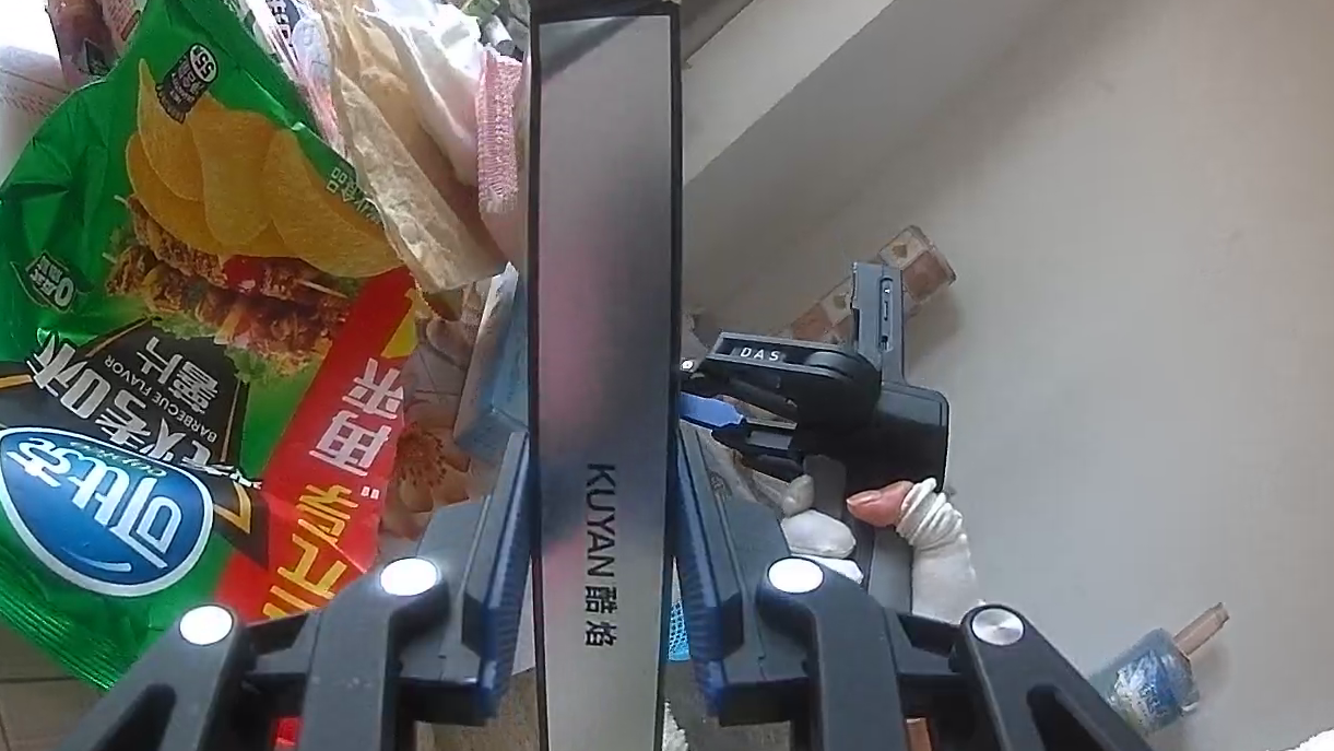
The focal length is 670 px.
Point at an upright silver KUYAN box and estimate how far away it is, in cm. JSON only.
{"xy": [601, 358], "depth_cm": 10.5}
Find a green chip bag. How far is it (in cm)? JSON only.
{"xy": [87, 336], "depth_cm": 16.7}
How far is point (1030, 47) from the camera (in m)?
1.672
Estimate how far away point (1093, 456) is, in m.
1.369
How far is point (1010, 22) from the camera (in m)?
1.571
